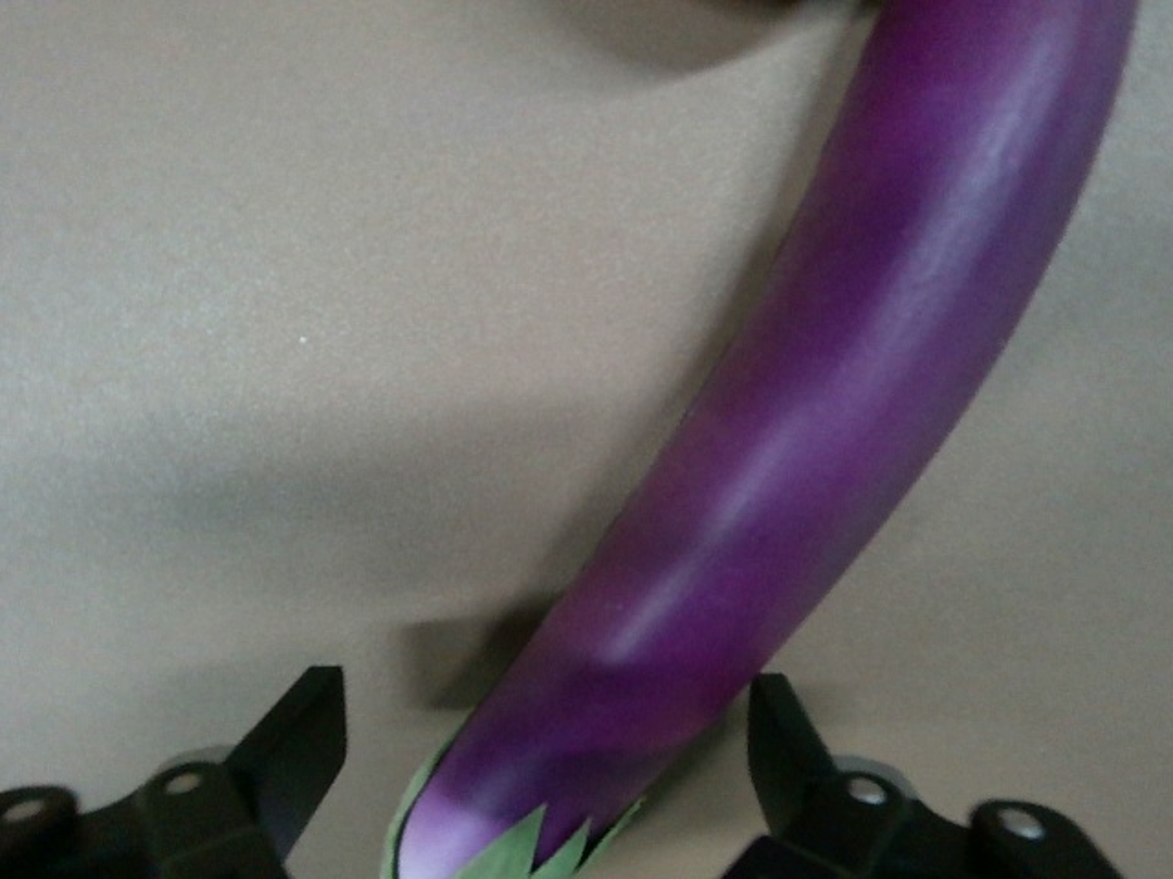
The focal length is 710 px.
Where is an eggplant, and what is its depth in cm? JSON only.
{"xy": [935, 211], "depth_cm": 10.1}
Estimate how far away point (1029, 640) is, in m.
0.147
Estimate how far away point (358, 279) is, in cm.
14.3
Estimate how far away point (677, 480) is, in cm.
11.9
